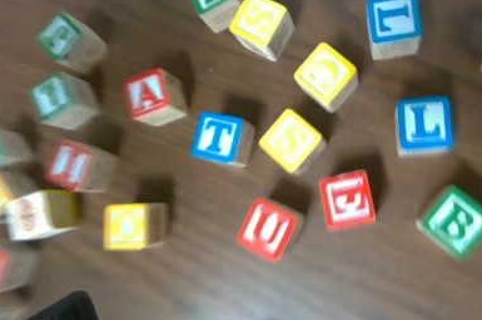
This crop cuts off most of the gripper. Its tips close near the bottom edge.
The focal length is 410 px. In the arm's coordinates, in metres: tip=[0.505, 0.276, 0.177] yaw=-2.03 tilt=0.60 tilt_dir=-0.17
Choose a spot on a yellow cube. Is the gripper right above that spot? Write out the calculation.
Yellow cube: at (291, 143)
Going straight down, the gripper lands at: (342, 257)
Error right in the picture: about -0.029 m
Error up in the picture: about 0.073 m
Picture right, in the arm's axes = (cos(yaw), sin(yaw)) = (cos(-2.03), sin(-2.03)) = (-0.443, -0.896)
Picture up, in the arm's axes = (-sin(yaw), cos(yaw)) = (0.896, -0.443)
Move = error right * picture right + error up * picture up = -0.029 * (-0.443, -0.896) + 0.073 * (0.896, -0.443) = (0.078, -0.006) m
New position = tip + move = (0.505, 0.276) + (0.078, -0.006) = (0.583, 0.270) m
Distance to move = sqrt(0.078^2 + (-0.006)^2) = 0.078 m
Lined up (within 0.02 m)? 0.078 >= 0.02, so no
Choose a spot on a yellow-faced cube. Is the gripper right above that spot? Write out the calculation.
Yellow-faced cube: at (261, 26)
Going straight down, the gripper lands at: (342, 257)
Error right in the picture: about -0.049 m
Error up in the picture: about 0.150 m
Picture right, in the arm's axes = (cos(yaw), sin(yaw)) = (cos(-2.03), sin(-2.03)) = (-0.443, -0.896)
Picture up, in the arm's axes = (-sin(yaw), cos(yaw)) = (0.896, -0.443)
Move = error right * picture right + error up * picture up = -0.049 * (-0.443, -0.896) + 0.150 * (0.896, -0.443) = (0.156, -0.023) m
New position = tip + move = (0.505, 0.276) + (0.156, -0.023) = (0.661, 0.253) m
Distance to move = sqrt(0.156^2 + (-0.023)^2) = 0.158 m
Lined up (within 0.02 m)? 0.158 >= 0.02, so no
